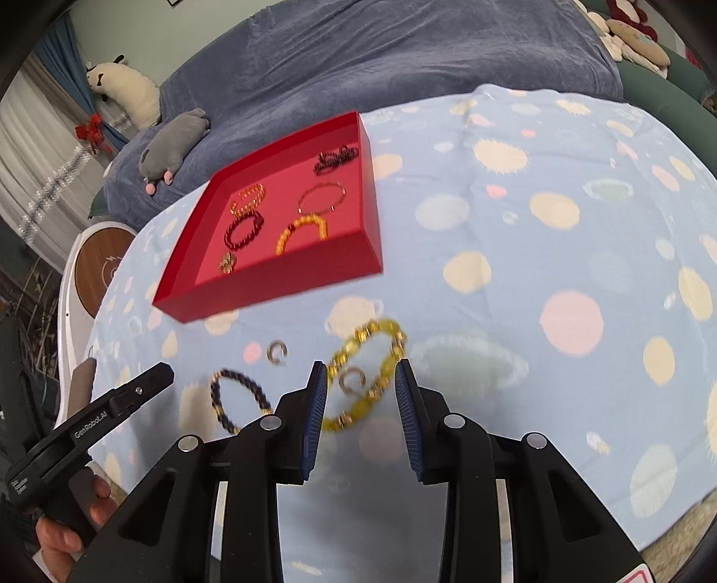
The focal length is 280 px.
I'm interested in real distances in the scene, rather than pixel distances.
Query: how far the spot at pixel (519, 499) from the spot at pixel (235, 110)
Result: 1.518 meters
Query: how far the spot at pixel (375, 74) from the spot at pixel (399, 533)
Result: 1.009 meters
Query: how far the spot at pixel (513, 476) from the spot at pixel (140, 276)
Result: 0.585 meters
Query: Can you tell me whether the spot at pixel (140, 276) or the spot at pixel (235, 110) is closer to the camera?
Result: The spot at pixel (140, 276)
Query: From where the camera stands, is the spot at pixel (519, 499) or the spot at pixel (375, 74) closer?
Result: The spot at pixel (519, 499)
Query: distance camera the spot at pixel (399, 533)
Result: 0.116 meters
Query: Depth-wise, the spot at pixel (513, 476) or the spot at pixel (524, 171): which comes first?
Result: The spot at pixel (513, 476)
